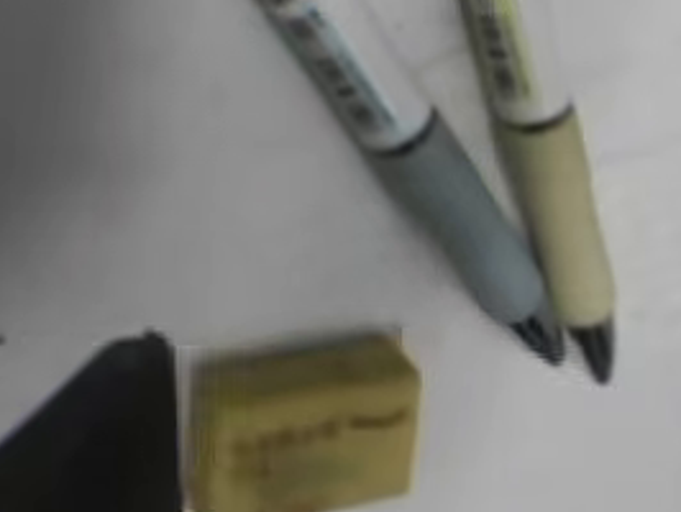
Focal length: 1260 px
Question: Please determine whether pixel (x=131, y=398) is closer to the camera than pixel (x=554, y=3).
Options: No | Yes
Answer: Yes

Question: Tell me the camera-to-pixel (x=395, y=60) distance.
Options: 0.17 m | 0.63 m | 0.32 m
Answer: 0.17 m

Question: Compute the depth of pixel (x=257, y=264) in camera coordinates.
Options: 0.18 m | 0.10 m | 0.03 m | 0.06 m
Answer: 0.18 m

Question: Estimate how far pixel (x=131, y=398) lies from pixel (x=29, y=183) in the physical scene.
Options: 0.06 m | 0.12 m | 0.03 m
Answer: 0.06 m

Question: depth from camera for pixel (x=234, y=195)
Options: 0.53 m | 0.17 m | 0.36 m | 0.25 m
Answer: 0.17 m

